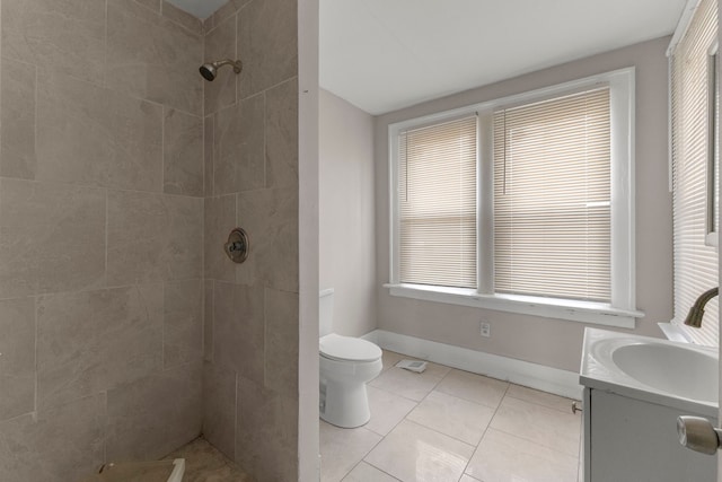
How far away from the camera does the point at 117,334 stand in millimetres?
1057

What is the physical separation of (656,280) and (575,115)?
1.21 meters

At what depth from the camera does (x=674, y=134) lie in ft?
5.98

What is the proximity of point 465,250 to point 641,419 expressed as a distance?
1885 mm

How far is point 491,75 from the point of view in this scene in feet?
7.74

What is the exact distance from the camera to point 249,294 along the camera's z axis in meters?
1.10

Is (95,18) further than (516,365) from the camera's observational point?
No

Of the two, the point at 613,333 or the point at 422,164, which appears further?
the point at 422,164

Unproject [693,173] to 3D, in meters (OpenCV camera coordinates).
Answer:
(1.65, -0.34, 1.53)

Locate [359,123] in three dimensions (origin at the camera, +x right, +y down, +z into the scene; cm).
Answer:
(-2, -112, 294)

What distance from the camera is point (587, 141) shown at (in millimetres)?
2154

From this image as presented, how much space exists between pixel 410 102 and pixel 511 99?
2.84 feet

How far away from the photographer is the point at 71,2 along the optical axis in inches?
37.7

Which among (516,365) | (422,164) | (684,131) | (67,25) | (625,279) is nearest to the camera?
(67,25)

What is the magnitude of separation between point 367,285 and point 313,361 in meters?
2.06

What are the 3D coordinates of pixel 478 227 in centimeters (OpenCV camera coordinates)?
(99, -11, 258)

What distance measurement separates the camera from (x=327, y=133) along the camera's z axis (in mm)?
2555

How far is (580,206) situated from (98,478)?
2.84 metres

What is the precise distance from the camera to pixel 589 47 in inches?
79.7

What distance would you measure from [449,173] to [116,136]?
2.38 m

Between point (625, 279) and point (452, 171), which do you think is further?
point (452, 171)

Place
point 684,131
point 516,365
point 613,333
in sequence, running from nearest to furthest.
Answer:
point 613,333 < point 684,131 < point 516,365

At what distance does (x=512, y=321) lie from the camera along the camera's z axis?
241 cm
